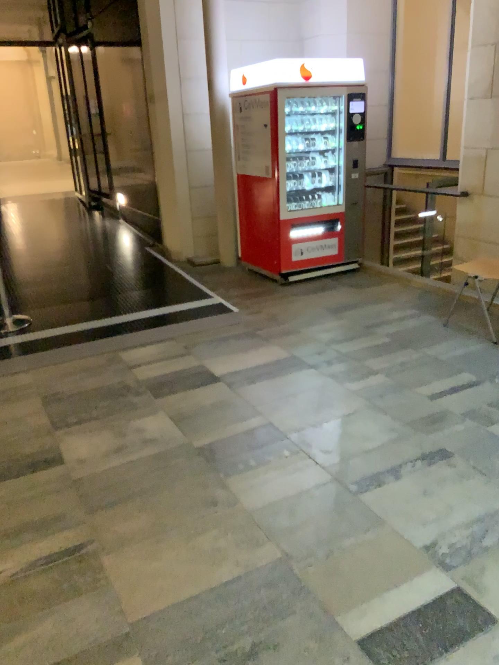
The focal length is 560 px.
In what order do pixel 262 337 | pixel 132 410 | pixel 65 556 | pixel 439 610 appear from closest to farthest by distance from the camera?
pixel 439 610 < pixel 65 556 < pixel 132 410 < pixel 262 337

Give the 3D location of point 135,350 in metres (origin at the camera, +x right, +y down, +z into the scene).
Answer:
(-0.84, 0.19, 4.12)

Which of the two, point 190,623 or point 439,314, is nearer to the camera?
point 190,623

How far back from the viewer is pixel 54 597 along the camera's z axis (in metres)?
1.96

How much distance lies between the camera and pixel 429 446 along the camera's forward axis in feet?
8.95

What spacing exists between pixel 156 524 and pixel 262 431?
85 centimetres

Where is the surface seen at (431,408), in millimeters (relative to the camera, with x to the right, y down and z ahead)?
(1018, 460, 3088)

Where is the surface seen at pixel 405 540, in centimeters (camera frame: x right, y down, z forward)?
(60, 83, 213)

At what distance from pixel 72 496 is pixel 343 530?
1202 millimetres

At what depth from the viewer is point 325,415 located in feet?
10.1

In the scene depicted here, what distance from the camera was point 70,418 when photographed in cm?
319

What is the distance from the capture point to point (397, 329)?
4207 mm

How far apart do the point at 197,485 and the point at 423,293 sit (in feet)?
10.4

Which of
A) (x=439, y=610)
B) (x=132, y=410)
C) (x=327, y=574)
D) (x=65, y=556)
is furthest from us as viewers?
(x=132, y=410)

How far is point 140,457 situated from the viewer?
109 inches

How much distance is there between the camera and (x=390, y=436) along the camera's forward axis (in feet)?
9.29

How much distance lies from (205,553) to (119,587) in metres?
0.33

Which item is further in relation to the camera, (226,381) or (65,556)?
(226,381)

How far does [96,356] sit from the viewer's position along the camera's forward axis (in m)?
4.07

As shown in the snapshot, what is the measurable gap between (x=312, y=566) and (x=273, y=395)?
1.39 meters

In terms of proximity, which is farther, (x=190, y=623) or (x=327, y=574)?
(x=327, y=574)

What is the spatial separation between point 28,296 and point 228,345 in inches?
80.0

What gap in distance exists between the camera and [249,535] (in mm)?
2203
